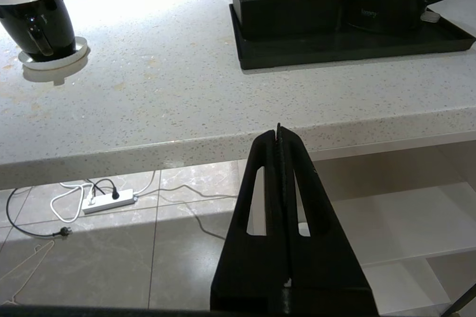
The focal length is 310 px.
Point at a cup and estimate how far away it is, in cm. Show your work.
Position in the image: (35, 22)
Endpoints: (8, 33), (67, 11)
Apparent size = √((67 − 8)² + (33 − 11)²) = 63 px
Real size ≈ 8.5 cm
Distance = focal length × real size ÷ apparent size = 310 × 8.5 ÷ 63 = 41.8 cm
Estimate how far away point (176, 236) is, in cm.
126.1
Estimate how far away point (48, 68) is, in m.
0.456
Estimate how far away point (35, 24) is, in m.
0.424
